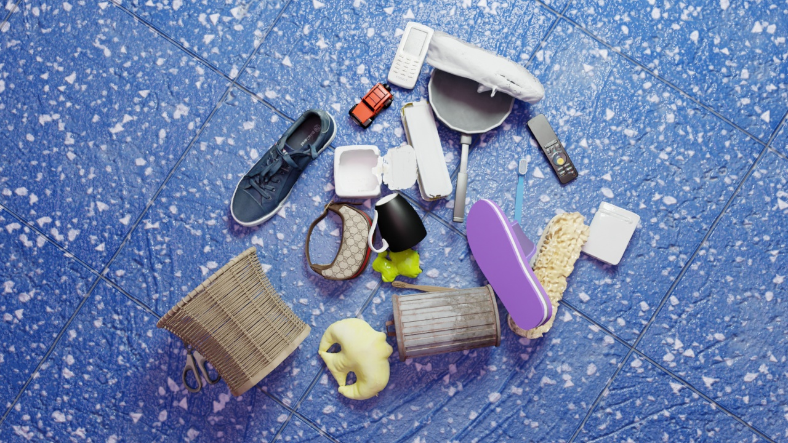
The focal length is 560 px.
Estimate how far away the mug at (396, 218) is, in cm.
112.0
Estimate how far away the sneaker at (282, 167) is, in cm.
113.5
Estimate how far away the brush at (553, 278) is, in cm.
113.5
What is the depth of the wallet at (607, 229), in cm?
115.0
